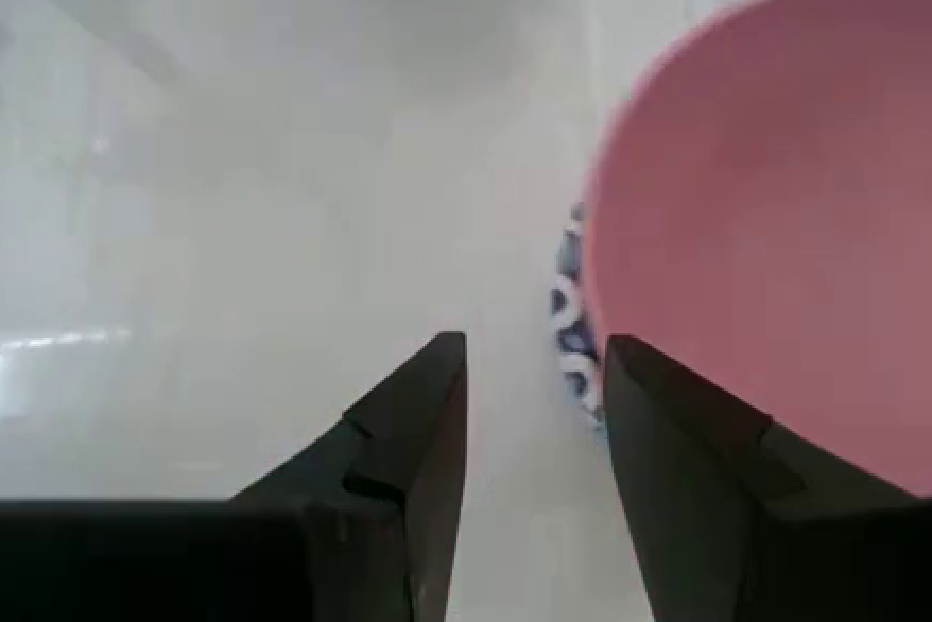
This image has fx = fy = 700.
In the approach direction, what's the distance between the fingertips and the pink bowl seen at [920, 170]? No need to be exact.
10 cm
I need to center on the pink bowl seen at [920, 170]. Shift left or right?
right
